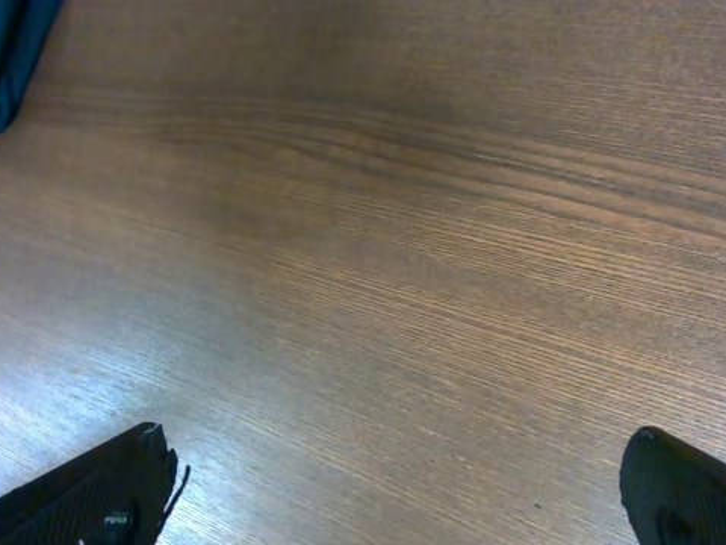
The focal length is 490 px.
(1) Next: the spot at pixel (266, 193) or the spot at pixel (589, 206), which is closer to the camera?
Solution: spot at pixel (589, 206)
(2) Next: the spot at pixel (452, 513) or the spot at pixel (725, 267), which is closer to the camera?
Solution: spot at pixel (725, 267)
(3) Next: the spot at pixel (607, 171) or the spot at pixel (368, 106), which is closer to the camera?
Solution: spot at pixel (607, 171)
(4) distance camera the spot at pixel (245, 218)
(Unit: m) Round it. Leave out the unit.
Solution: 0.33
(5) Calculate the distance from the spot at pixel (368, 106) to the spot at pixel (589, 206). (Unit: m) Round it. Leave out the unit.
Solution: 0.15
